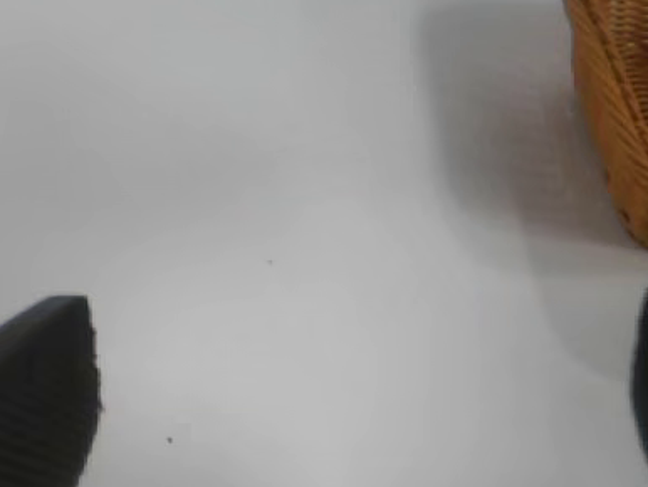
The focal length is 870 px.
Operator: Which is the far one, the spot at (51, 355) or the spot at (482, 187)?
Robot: the spot at (482, 187)
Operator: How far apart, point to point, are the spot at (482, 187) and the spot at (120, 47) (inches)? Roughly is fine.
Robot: approximately 9 inches
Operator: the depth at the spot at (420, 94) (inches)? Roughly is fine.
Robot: approximately 20 inches
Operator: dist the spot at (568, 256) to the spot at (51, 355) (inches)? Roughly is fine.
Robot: approximately 15 inches
